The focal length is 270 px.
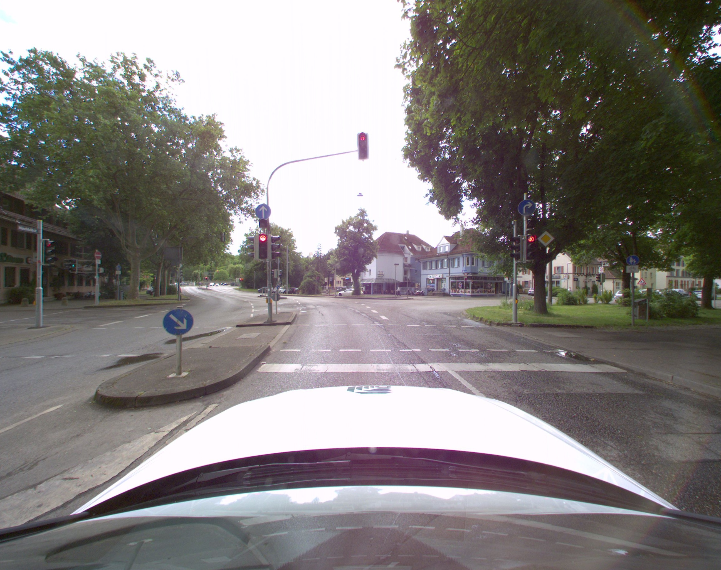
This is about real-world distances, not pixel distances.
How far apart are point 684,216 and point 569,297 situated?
12.5 meters

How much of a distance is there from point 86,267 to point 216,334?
3055 cm

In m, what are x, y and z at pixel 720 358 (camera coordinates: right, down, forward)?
(7.48, 1.56, 5.68)

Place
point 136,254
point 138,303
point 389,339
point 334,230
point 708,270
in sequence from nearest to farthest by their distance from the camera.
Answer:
point 389,339, point 708,270, point 138,303, point 136,254, point 334,230

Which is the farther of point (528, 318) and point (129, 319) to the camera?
point (129, 319)

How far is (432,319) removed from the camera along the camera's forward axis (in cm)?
1235

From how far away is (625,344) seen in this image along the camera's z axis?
23.6 feet

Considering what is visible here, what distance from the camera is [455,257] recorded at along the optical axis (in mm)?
46225

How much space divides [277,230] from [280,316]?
64812mm

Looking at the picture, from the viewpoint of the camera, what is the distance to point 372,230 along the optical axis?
114 feet

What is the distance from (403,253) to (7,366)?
184 feet

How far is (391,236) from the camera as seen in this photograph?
63.2 metres

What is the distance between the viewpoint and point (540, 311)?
47.1ft

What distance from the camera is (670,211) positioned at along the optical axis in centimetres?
1593

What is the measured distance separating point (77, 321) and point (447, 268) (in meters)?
45.1

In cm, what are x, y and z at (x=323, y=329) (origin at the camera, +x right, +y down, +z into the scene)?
(-146, 156, 937)

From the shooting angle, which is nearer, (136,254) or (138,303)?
(138,303)

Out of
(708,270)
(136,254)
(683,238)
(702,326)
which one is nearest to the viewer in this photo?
(702,326)

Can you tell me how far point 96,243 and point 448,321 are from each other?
3563 cm

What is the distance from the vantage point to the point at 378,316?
13.3m

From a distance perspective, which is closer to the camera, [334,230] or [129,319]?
[129,319]

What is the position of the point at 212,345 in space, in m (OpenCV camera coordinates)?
(-3.99, 1.60, 7.04)

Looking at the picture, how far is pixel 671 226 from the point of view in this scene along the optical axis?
17662 millimetres
